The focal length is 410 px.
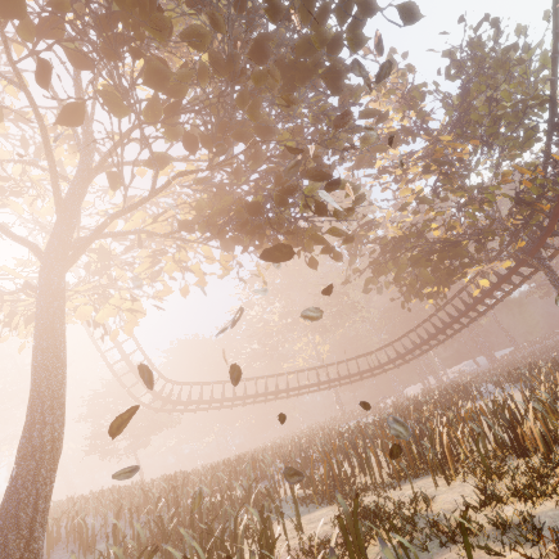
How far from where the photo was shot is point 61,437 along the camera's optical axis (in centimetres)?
530

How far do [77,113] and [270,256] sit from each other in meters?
3.27

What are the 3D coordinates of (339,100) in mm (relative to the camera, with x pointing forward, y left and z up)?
(9795, -1454, 4213)

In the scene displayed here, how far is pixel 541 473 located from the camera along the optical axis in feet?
23.8

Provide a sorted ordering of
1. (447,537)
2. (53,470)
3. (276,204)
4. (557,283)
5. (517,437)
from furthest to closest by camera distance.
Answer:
(557,283) > (517,437) > (276,204) > (447,537) > (53,470)

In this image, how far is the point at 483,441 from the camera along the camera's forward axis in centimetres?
1011

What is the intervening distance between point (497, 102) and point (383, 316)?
6225 centimetres

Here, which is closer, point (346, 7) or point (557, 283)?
point (346, 7)

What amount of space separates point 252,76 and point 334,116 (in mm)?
2381

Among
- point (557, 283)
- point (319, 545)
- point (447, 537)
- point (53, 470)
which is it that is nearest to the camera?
point (53, 470)

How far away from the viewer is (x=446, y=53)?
21582mm

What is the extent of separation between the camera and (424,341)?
101ft

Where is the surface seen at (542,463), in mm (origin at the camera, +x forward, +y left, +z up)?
(8073, -5390, -3755)

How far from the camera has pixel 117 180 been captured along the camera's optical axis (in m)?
6.23

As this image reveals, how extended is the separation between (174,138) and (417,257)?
50.5 feet

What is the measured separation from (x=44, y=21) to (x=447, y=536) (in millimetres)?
8896

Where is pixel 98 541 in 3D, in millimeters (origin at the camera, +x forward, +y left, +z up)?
(12467, 5452, -7948)

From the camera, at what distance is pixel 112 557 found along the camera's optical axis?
10360 mm

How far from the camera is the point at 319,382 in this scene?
1318 inches

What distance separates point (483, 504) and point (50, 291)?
25.2 feet

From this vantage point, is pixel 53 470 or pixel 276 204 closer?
pixel 53 470

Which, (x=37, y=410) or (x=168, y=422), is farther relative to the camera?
(x=168, y=422)

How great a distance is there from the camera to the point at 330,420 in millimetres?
48149
